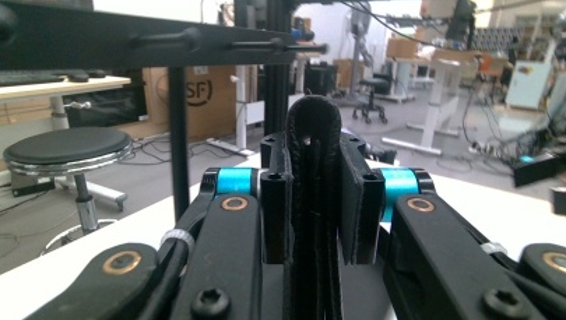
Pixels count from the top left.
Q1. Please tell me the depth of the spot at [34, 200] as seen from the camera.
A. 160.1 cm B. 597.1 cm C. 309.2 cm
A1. A

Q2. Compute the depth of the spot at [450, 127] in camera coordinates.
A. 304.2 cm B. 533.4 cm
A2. A

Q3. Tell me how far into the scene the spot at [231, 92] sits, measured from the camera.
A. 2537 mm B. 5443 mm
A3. A

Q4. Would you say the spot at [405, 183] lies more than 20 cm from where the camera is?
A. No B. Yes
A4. A

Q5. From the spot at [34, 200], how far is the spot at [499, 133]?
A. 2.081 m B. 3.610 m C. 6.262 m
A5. B

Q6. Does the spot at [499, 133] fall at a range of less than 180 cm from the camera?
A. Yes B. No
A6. B

